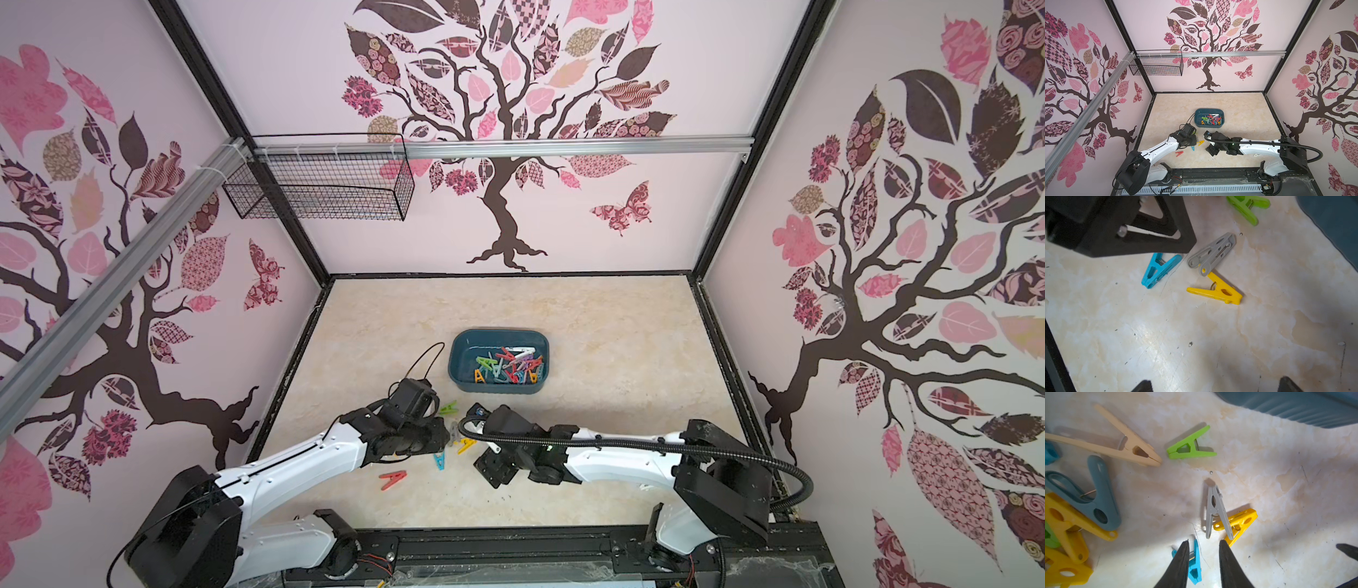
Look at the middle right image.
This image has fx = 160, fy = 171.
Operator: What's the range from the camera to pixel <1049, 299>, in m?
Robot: I'd estimate 0.202 m.
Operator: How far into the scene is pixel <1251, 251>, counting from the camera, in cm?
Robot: The camera is 17.5 cm from pixel <1251, 251>.
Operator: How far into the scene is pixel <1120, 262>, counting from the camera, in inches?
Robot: Maybe 7.8 in.
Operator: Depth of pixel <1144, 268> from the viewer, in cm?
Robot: 19.1 cm, roughly.
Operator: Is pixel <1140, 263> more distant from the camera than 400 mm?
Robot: Nope
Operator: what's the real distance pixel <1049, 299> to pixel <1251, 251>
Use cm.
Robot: I'd say 23.7 cm.
